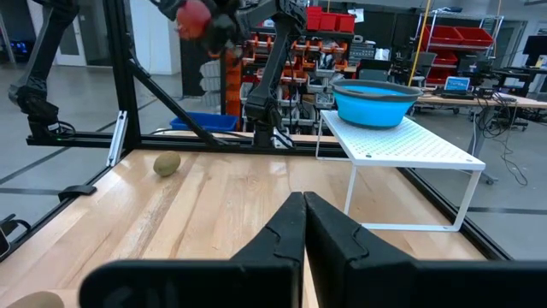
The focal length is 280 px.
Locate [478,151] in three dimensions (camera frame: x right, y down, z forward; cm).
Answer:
(206.4, -4.2, 276.8)

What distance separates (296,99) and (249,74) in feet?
1.593

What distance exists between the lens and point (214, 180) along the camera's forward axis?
2.046 feet

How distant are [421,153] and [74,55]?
629.3cm

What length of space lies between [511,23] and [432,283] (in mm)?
5929

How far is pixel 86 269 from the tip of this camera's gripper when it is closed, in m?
0.400

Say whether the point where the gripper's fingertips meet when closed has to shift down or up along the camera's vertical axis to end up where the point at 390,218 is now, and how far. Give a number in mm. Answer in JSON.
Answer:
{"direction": "down", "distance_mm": 102}

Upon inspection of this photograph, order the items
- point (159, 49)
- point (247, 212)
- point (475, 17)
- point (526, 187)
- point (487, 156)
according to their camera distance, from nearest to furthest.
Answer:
point (247, 212) → point (526, 187) → point (487, 156) → point (475, 17) → point (159, 49)

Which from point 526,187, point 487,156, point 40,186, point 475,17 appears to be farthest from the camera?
point 475,17

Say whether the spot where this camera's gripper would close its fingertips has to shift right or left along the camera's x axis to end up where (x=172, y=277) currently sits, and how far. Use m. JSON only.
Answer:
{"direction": "left", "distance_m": 0.023}

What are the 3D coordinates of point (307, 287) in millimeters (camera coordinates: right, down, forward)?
(44, 177, 370)

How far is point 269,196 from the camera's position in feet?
1.901

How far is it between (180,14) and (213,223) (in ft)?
1.106

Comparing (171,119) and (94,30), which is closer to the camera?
(171,119)

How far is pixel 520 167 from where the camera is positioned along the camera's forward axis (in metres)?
3.044

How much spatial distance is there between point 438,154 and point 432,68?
4325 mm

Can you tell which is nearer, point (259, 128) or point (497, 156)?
point (259, 128)

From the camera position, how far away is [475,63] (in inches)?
157.52

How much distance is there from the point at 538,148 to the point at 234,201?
4.715 m

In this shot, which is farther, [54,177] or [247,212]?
[54,177]

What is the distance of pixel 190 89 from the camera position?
3.928 meters

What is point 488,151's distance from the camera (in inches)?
136.37

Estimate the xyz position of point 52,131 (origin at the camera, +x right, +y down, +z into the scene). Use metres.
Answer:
(-0.613, -0.068, 0.753)

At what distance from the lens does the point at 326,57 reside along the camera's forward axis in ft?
7.484

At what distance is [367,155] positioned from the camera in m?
0.452

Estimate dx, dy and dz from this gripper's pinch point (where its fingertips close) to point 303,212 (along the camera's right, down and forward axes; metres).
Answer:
(-0.002, -0.001, -0.025)

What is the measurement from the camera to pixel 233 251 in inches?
16.77
